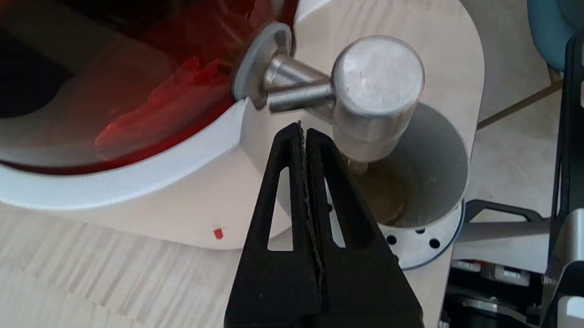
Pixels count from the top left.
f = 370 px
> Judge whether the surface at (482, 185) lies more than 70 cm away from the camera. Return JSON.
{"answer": true}
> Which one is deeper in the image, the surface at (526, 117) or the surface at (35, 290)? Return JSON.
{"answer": "surface at (526, 117)"}
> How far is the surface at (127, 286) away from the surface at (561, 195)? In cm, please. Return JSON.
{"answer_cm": 45.3}
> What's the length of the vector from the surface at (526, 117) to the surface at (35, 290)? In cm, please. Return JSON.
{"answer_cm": 124.0}
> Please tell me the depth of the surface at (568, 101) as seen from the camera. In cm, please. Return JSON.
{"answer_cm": 42.9}
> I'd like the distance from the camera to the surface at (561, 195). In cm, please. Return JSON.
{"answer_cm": 40.2}
